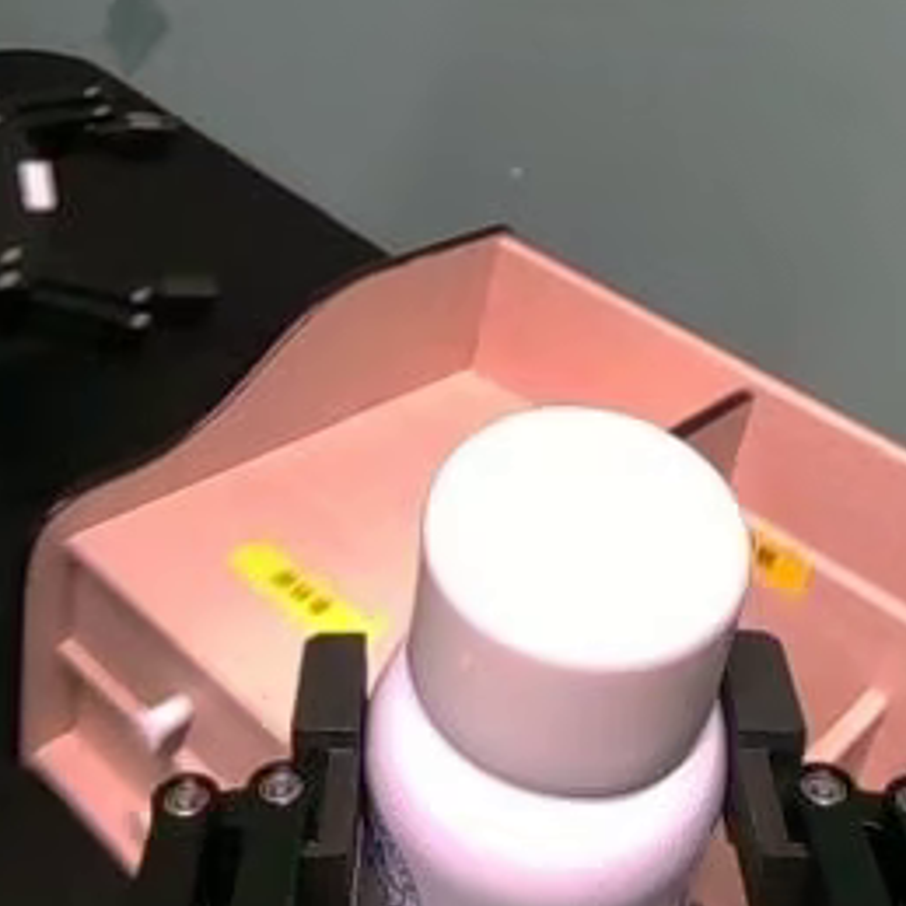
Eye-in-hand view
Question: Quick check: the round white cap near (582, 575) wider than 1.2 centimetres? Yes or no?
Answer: Yes.

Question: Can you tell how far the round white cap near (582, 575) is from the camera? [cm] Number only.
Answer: 13.3

